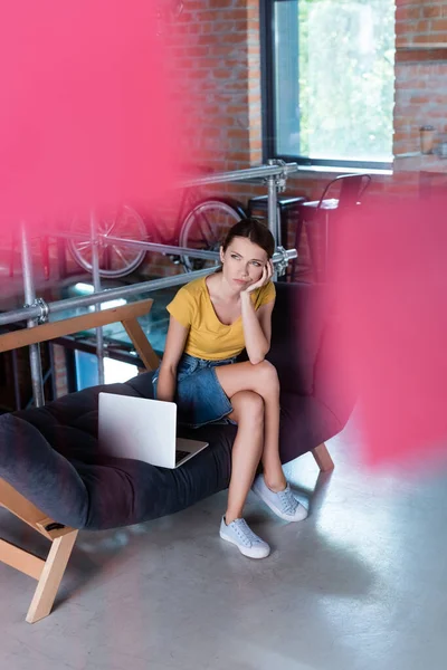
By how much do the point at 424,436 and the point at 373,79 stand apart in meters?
3.05

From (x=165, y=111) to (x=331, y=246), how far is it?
182 cm

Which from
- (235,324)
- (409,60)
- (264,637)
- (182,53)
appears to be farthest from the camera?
(182,53)

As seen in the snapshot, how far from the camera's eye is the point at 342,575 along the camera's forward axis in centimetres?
234

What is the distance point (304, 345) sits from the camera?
303 centimetres

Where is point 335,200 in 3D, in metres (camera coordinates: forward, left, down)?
(5.39, -0.66, -0.79)

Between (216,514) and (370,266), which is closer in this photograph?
(216,514)

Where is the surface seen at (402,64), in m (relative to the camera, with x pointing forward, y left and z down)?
(5.37, -1.05, -1.59)

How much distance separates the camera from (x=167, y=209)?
21.5ft

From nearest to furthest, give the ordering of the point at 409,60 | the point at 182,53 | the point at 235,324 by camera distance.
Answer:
the point at 235,324, the point at 409,60, the point at 182,53

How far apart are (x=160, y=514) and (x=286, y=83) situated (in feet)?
14.3

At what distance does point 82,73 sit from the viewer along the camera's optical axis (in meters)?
6.80

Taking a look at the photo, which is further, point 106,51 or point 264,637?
point 106,51

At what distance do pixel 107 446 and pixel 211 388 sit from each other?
0.33 meters

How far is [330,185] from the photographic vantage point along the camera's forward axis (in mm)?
5480

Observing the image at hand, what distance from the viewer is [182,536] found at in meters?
2.56

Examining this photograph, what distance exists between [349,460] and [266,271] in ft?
2.83

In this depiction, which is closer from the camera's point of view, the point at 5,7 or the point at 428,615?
the point at 428,615

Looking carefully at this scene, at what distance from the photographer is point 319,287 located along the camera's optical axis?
3.05 metres

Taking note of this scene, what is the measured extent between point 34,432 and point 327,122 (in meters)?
4.32

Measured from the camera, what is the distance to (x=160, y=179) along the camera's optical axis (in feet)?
22.0

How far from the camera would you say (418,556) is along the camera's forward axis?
2.42 m

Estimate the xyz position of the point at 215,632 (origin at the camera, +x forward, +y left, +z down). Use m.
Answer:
(2.10, 0.02, 0.68)
